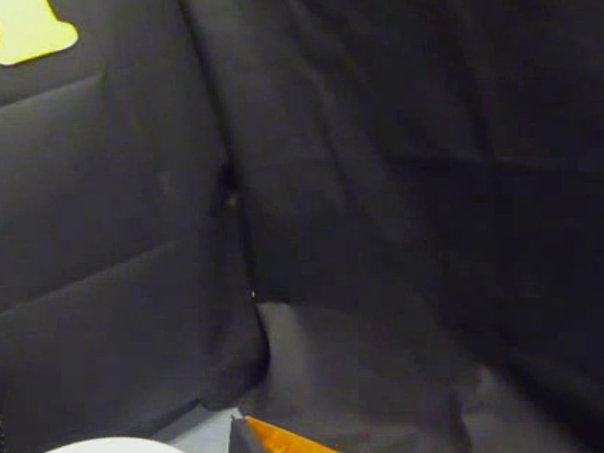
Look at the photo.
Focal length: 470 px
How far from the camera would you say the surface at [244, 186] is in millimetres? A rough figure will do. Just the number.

975

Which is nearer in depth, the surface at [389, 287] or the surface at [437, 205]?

surface at [437, 205]

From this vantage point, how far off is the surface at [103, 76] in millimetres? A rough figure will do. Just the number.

768

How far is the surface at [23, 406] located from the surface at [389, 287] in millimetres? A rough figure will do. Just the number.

727

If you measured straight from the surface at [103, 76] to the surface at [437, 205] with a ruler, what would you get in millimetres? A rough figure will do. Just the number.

629

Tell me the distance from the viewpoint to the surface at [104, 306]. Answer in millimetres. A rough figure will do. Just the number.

798

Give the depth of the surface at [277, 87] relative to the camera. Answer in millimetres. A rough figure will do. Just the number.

853

